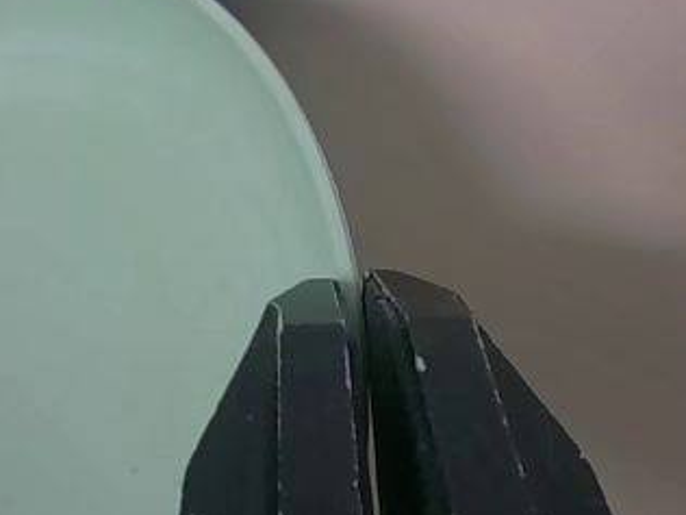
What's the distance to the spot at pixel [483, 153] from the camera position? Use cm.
Depth: 14.8 cm.
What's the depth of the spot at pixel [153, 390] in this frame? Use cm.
It's about 12.5 cm away.
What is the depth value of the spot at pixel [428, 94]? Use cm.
Somewhere near 15.5 cm.
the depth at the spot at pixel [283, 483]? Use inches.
2.6 in from the camera.
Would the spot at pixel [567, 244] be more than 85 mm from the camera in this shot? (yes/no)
yes
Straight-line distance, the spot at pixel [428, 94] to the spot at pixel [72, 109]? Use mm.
Best guess: 64 mm.
